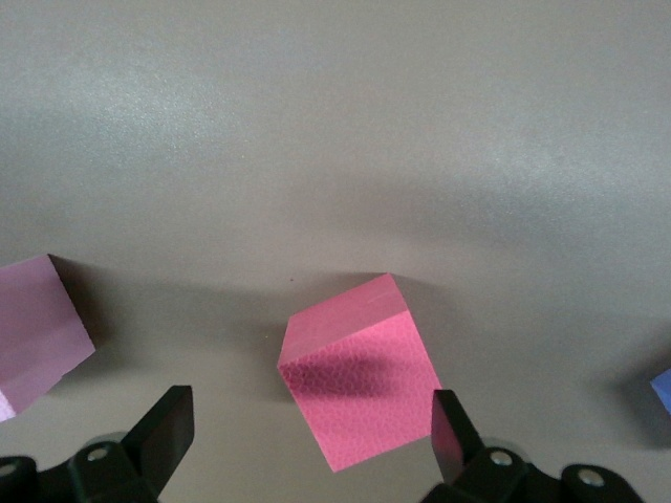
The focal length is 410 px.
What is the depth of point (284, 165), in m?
0.210
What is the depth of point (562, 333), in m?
0.237
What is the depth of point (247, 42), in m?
0.197
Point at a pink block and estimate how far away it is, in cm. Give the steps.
Location: (37, 329)
Edge pixels: (47, 256), (47, 391)
Size in pixels = 391 - 256 = 135 px
Actual size ≈ 7.1 cm
Depth = focal length * actual size / size in pixels = 410 * 7.1 / 135 = 21.6 cm
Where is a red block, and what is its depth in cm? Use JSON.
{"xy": [362, 384], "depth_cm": 17.5}
